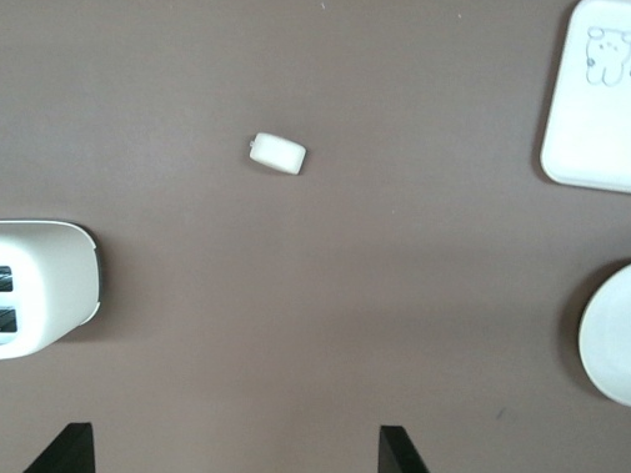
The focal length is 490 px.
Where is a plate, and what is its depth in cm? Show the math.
Pixel: (621, 321)
Endpoints: (620, 271), (620, 402)
Apparent size = 402 - 271 = 131 px
Real size ~ 17.3 cm
Distance = focal length * real size / apparent size = 490 * 17.3 / 131 = 64.7 cm
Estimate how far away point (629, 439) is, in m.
0.659
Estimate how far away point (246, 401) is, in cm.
65.4
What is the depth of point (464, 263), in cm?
62.0
